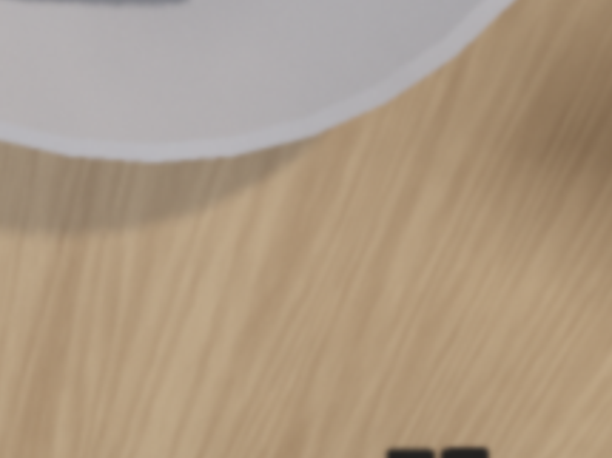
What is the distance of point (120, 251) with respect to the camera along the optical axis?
7.76 inches

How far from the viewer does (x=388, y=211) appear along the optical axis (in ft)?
0.611

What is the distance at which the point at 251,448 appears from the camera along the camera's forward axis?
0.220 m

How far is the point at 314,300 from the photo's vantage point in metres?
0.198

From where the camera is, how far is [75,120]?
158 mm

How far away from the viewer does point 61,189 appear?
0.192 m

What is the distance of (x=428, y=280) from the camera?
19.3 centimetres

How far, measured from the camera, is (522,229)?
7.28 inches
